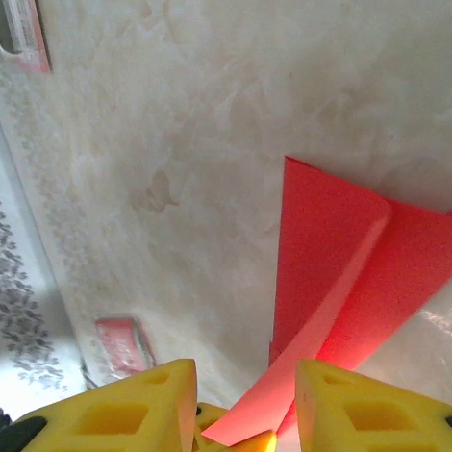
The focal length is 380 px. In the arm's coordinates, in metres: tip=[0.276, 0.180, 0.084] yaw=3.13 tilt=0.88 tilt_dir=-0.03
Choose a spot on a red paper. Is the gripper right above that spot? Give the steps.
Red paper: pixel (364, 257)
Spot straight below the gripper: (395, 282)
Error right in the image ≈ -0.012 m
Error up in the image ≈ 0.006 m
Image right, in the arm's axes = (cos(yaw), sin(yaw)) = (cos(3.13), sin(3.13)) = (-1.000, 0.012)
Image up, in the arm's axes = (-sin(yaw), cos(yaw)) = (-0.012, -1.000)
Move = error right × image right + error up × image up = -0.012 × (-1.000, 0.012) + 0.006 × (-0.012, -1.000) = (0.012, -0.006) m
New position = tip + move = (0.276, 0.180) + (0.012, -0.006) = (0.288, 0.174) m
Length of the move = √(0.012² + (-0.006)²) = 0.013 m
Lined up (within 0.02 m)? 0.013 < 0.02, so yes
